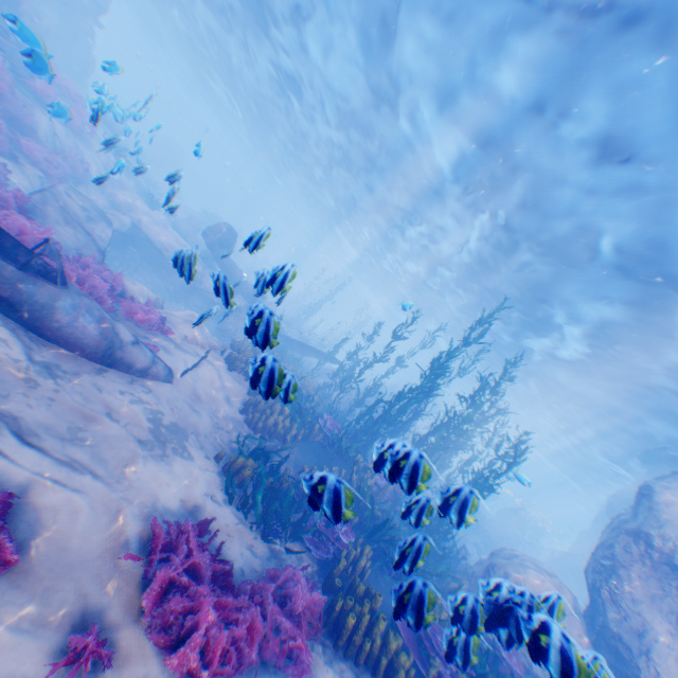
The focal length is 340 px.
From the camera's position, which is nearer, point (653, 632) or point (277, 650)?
point (277, 650)

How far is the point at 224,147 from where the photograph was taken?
63781mm

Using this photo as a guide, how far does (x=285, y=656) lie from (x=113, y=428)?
416cm

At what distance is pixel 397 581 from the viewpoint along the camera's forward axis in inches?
314

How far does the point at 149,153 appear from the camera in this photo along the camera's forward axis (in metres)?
36.3

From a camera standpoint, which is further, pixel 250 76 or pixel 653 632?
pixel 250 76

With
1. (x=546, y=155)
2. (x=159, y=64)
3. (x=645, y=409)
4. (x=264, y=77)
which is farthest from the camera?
(x=159, y=64)

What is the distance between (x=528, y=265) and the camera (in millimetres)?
16562

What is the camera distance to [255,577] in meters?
5.50

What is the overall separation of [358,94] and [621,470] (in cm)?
3366

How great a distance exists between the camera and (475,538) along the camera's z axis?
22.6 meters

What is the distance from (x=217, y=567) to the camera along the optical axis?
15.5ft

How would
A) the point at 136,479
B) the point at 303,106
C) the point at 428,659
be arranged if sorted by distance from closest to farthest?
the point at 136,479
the point at 428,659
the point at 303,106

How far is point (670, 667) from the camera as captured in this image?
25.6ft

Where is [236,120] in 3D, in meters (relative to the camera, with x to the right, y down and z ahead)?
(-12.14, -25.97, 40.25)

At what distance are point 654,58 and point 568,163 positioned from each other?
3.52 metres

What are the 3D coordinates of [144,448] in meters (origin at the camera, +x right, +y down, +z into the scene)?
(-3.30, 1.86, 5.76)

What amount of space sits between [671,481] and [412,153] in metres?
16.7

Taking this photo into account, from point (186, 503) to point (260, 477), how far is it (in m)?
2.65

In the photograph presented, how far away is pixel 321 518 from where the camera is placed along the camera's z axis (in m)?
7.46

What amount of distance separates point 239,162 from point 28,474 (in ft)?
226

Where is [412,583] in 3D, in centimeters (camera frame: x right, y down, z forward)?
(76, 251, 348)

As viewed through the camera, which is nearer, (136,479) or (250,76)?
(136,479)
